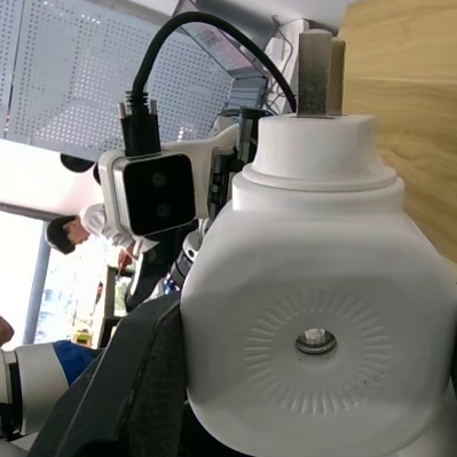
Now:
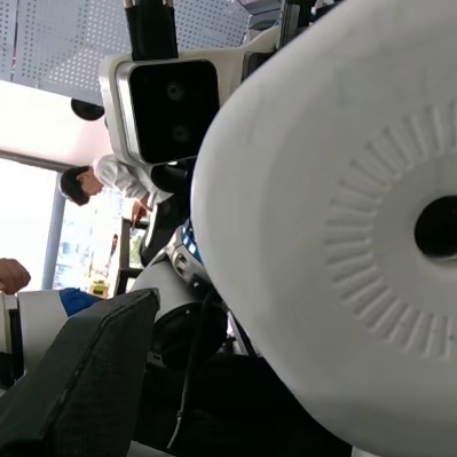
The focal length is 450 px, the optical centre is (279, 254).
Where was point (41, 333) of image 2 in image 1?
[39, 383]
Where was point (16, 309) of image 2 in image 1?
[15, 363]
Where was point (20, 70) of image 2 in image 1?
[13, 128]
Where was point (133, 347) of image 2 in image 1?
on the gripper
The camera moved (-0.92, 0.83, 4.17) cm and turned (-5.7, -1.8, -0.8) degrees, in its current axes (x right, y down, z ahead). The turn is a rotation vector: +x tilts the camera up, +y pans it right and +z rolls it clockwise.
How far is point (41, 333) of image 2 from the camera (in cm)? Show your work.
Match in image 1: (39, 383)
Lens distortion: too large to triangulate
Estimated depth ~ 27.4 cm
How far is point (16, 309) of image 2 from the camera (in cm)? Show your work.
Match in image 1: (15, 363)
Lens distortion: too large to triangulate
Estimated depth ~ 27.6 cm
